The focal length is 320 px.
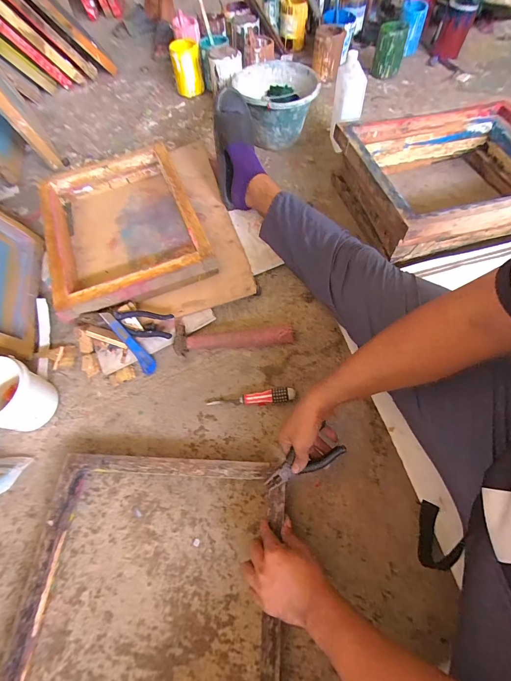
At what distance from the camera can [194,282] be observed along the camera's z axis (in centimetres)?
75.6

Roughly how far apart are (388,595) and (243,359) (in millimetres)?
469

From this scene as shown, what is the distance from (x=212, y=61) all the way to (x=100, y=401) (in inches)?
40.89

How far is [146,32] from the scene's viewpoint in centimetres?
121.3

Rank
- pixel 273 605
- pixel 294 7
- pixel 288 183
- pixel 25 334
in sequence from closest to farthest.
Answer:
pixel 273 605
pixel 25 334
pixel 288 183
pixel 294 7

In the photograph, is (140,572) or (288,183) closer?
(140,572)

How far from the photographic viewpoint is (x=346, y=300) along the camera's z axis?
0.57m

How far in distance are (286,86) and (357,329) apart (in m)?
0.83

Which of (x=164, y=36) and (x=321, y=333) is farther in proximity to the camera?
(x=164, y=36)

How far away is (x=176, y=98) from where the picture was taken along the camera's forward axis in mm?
1101

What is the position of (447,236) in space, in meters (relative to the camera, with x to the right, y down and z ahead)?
(0.417, -0.226, 0.687)

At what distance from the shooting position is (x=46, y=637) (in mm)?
485

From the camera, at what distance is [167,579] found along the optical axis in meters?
0.52

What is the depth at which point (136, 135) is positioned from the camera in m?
1.03

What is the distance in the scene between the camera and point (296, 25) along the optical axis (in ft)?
3.78

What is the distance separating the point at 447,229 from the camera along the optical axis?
64.6cm

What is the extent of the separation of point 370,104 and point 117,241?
3.077 ft

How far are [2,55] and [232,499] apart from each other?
1.48m

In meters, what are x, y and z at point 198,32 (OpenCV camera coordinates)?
(-0.199, -1.074, 1.098)

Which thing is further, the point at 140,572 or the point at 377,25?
the point at 377,25

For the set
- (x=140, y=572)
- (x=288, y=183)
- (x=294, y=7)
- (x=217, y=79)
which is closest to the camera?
(x=140, y=572)

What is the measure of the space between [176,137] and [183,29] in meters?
0.44

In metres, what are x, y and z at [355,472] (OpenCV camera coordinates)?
(0.184, 0.241, 0.578)
